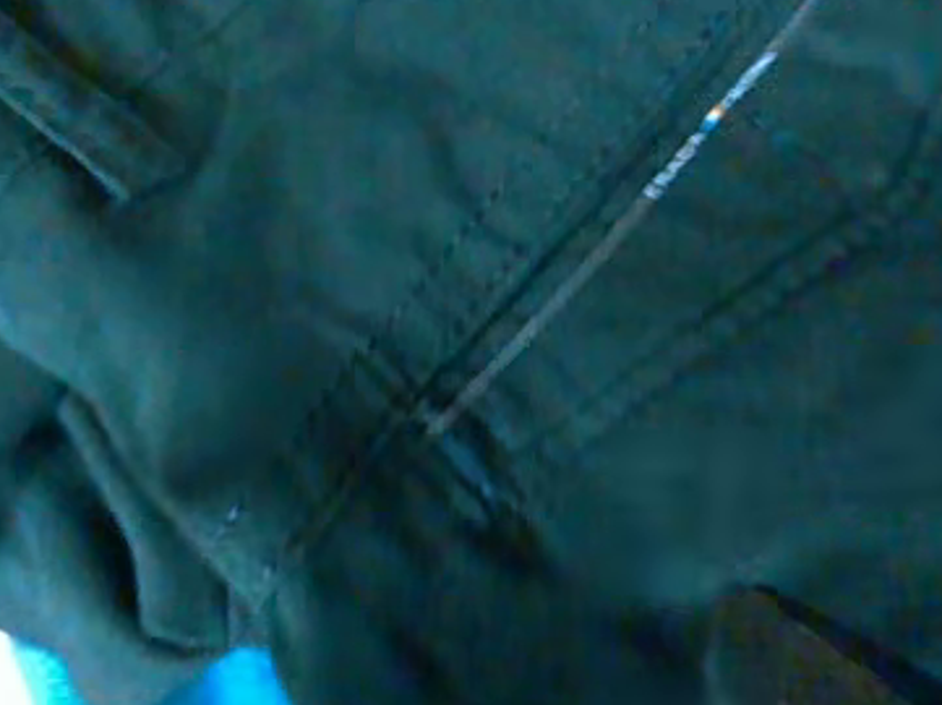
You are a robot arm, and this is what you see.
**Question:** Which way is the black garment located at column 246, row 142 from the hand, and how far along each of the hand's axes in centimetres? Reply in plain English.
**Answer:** 1.9 cm to the left, 3.6 cm up and 7.5 cm forward from the fingertips.

